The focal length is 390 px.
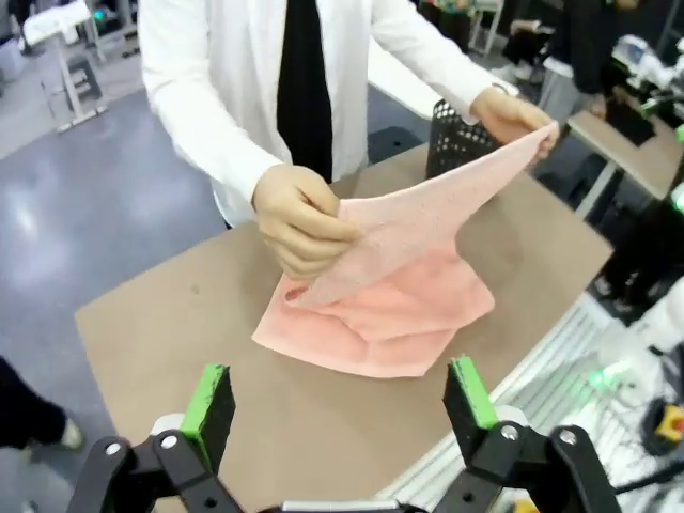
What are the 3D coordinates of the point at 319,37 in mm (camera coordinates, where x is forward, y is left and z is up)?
(670, 41, 442)

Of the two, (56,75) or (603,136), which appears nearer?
(603,136)

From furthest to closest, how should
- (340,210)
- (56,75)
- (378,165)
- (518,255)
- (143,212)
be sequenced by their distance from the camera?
(56,75) → (143,212) → (378,165) → (518,255) → (340,210)

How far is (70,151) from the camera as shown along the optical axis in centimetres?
228.4

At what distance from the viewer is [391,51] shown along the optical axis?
77.0cm

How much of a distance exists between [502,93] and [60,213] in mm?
2404

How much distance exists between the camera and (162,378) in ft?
1.99

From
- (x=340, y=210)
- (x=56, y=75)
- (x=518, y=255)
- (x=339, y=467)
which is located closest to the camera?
(x=340, y=210)

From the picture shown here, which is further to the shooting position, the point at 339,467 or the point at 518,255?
the point at 518,255

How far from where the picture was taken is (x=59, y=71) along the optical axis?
10.253 ft

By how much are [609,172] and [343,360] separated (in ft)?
6.13

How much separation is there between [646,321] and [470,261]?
0.45 metres

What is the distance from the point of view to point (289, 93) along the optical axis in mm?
703

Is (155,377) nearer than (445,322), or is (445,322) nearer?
(155,377)

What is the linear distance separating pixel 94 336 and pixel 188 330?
0.20 meters

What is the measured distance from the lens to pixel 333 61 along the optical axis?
0.71 metres

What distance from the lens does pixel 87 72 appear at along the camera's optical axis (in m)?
2.56

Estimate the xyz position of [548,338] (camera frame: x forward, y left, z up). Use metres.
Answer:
(0.868, -0.528, -0.190)

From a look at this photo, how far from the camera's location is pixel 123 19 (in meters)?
3.53

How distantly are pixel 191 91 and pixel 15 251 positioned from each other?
2.11 m

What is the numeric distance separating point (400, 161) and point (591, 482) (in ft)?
3.25

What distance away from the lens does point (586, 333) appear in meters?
0.88

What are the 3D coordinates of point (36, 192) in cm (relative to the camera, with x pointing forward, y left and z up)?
(201.9, 205.6, 47.7)
